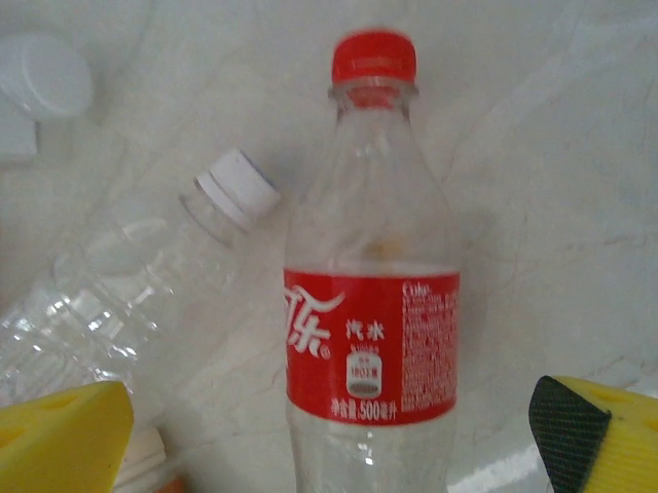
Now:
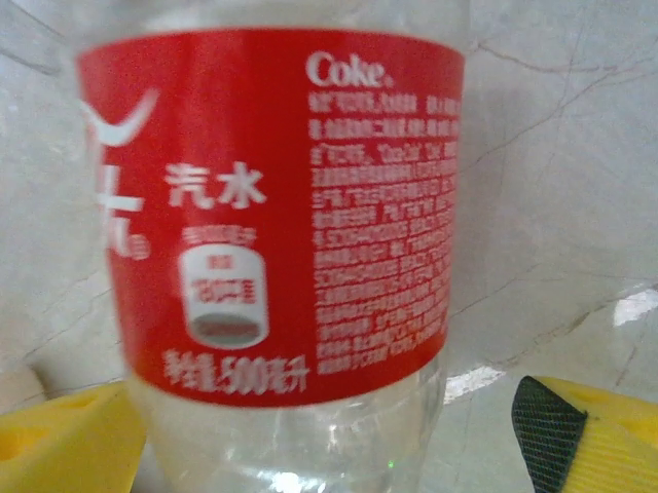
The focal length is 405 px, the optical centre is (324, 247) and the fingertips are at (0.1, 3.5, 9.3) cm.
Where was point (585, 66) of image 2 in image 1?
[523, 259]
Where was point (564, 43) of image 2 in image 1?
[511, 248]
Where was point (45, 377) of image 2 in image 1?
[165, 436]
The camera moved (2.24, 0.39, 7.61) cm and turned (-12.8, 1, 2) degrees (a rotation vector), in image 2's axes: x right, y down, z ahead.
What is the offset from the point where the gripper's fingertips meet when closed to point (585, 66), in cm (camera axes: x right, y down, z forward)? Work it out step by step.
Match in image 1: (523, 259)
Lens distortion: small
Corrected for the turn = (523, 259) rotated by (12.8, -1, -2) degrees = (517, 161)
Parallax in y = 161 − 66 = 95 px
Pixels from centre = 161 − 247 = -86 px
Depth = (focal length × move down − pixels from centre × move ahead) ÷ parallax = (405 × 0.39 − (-86) × 7.61) ÷ 95 = (157.95 − (-654.46)) ÷ 95 = 812.41 ÷ 95 = 8.6 cm
Right of the camera = (x − centre x) × depth ÷ focal length = (585 − 324) × 8.6 ÷ 405 = 5.5 cm
Down from the camera = (y − centre y) × depth ÷ focal length = (66 − 247) × 8.6 ÷ 405 = -3.8 cm
From the fingertips = (right, down, depth) − fingertips = (5.5, -3.8, 8.6) − (0.1, 3.5, 9.3) = (5.4, -7.3, -0.7) cm
Between the fingers? no
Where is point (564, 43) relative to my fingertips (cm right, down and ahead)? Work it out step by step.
Match in image 1: (511, 248)
Lens distortion: small
Corrected for the turn = (511, 248) rotated by (12.8, -1, -2) degrees = (506, 150)
Parallax in y = 150 − 43 = 107 px
Pixels from centre = 150 − 247 = -97 px
Depth = (focal length × move down − pixels from centre × move ahead) ÷ parallax = (405 × 0.39 − (-97) × 7.61) ÷ 107 = (157.95 − (-738.17)) ÷ 107 = 896.12 ÷ 107 = 8.4 cm
Right of the camera = (x − centre x) × depth ÷ focal length = (564 − 324) × 8.4 ÷ 405 = 5.0 cm
Down from the camera = (y − centre y) × depth ÷ focal length = (43 − 247) × 8.4 ÷ 405 = -4.2 cm
From the fingertips = (right, down, depth) − fingertips = (5.0, -4.2, 8.4) − (0.1, 3.5, 9.3) = (4.9, -7.7, -0.9) cm
Between the fingers? no
